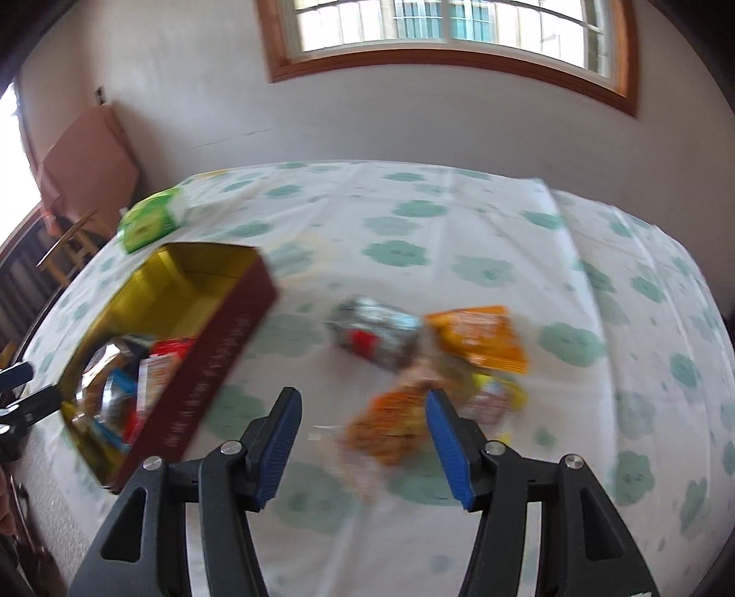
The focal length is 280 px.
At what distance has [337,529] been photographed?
0.132 metres

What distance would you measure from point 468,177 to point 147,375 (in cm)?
50.4

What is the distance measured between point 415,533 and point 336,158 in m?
1.316

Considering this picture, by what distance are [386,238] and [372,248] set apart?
0.024 m

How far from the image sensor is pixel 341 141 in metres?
1.056

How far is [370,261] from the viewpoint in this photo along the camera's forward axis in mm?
281

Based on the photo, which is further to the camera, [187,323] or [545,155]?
[545,155]

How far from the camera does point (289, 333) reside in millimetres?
232

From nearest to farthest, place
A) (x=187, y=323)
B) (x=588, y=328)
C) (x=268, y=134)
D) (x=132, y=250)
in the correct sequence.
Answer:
(x=588, y=328) < (x=187, y=323) < (x=132, y=250) < (x=268, y=134)

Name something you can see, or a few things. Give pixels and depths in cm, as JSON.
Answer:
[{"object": "cloud-print tablecloth", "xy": [459, 238], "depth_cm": 29.6}, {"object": "orange packet", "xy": [479, 338], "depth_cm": 17.1}, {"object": "orange-brown snack packet", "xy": [391, 424], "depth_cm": 15.3}, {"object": "small yellow-edged sweet", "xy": [494, 397], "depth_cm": 15.4}]

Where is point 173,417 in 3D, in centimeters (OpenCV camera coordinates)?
(-12.9, 6.9, 15.4)

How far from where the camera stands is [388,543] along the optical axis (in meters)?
0.124

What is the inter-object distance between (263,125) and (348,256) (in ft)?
4.161

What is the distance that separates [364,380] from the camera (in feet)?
0.648

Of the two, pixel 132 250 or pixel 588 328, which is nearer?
pixel 588 328

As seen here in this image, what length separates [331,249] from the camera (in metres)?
0.302

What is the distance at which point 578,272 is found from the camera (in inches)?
9.44

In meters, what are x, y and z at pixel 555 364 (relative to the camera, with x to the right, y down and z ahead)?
(0.153, 0.038, 0.184)
